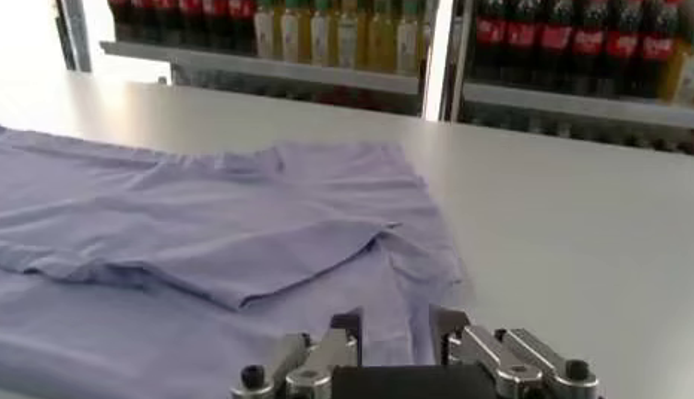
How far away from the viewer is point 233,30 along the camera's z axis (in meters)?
1.30

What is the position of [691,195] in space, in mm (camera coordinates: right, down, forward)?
(361, -4, 487)

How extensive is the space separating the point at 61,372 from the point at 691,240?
483 millimetres

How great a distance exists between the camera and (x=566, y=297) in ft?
1.13

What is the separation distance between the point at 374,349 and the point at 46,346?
7.44 inches

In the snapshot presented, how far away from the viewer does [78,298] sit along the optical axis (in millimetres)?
338

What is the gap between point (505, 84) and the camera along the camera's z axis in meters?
1.13

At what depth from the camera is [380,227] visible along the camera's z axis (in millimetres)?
395

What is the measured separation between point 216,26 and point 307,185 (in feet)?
3.17

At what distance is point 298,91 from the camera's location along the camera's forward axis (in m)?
1.51

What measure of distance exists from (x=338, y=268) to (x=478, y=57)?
0.90m

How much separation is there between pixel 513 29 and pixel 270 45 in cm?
59.2

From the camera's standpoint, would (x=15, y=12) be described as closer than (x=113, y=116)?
No

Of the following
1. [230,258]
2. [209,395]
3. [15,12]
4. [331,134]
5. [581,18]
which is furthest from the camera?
[15,12]

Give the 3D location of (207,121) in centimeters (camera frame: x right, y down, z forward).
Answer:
(-17.3, -9.8, 64.0)

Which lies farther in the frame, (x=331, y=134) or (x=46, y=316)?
(x=331, y=134)

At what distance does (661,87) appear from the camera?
1.04 meters

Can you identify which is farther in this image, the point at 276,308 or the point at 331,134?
the point at 331,134

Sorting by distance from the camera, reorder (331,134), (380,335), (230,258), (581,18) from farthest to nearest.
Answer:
(581,18)
(331,134)
(230,258)
(380,335)

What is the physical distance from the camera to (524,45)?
108.8cm

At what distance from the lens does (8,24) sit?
234.9 cm

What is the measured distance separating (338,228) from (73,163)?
30.2cm

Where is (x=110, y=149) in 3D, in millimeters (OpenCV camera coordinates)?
(-244, -51, 536)
